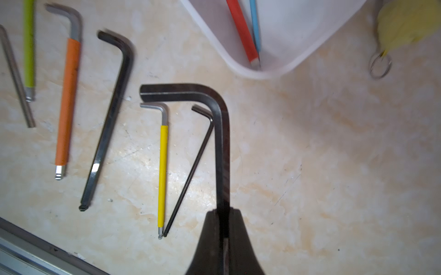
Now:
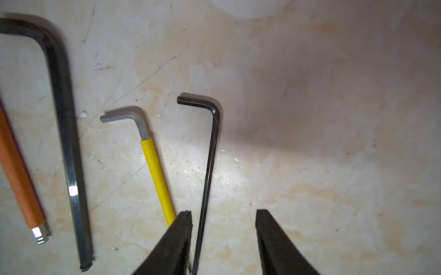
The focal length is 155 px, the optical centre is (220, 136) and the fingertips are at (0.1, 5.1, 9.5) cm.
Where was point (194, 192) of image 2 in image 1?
[184, 170]
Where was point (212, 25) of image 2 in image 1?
[223, 73]
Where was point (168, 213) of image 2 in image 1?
[162, 180]
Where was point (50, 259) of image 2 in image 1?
[54, 196]
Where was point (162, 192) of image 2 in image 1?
[162, 164]
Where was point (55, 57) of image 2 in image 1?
[128, 61]
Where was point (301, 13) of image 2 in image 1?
[271, 83]
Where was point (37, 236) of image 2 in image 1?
[57, 173]
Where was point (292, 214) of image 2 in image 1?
[244, 203]
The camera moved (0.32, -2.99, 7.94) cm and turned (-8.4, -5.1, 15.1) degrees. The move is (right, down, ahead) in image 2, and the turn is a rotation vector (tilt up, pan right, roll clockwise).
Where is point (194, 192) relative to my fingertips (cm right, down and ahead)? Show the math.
Match in image 1: (184, 170)
Lens distortion: small
With the camera's turn undone = (184, 170) rotated by (8.4, 5.1, -15.1) degrees = (206, 153)
Disparity in y = 153 - 192 = -39 px
Pixels from centre = 153 - 136 = 17 px
Depth = (focal length × move down - pixels from centre × move ahead) / disparity = (155 × (-2.99) - 17 × 7.94) / (-39) = (-463.45 - 134.98) / (-39) = -598.43 / (-39) = 15.3 cm
Right of the camera ≈ -2.5 cm
Down from the camera ≈ 5.2 cm
From the fingertips = (right, down, depth) - fingertips = (-2.5, 5.2, 15.3) - (0.1, 5.1, 9.5) = (-2.6, 0.1, 5.8) cm
If I closed now, would that point be between the fingertips? no
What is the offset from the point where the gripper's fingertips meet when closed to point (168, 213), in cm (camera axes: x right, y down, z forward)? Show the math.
Match in image 1: (162, 180)
Lens distortion: small
With the camera's turn undone = (162, 180) rotated by (8.4, 5.1, -15.1) degrees = (189, 167)
Disparity in y = 167 - 213 = -46 px
Pixels from centre = 167 - 136 = 31 px
Depth = (focal length × move down - pixels from centre × move ahead) / disparity = (155 × (-2.99) - 31 × 7.94) / (-46) = (-463.45 - 246.14) / (-46) = -709.59 / (-46) = 15.4 cm
Right of the camera ≈ -5.2 cm
Down from the camera ≈ 7.2 cm
From the fingertips = (right, down, depth) - fingertips = (-5.2, 7.2, 15.4) - (0.1, 5.1, 9.5) = (-5.3, 2.1, 5.9) cm
If I closed now, would that point be between the fingertips? no
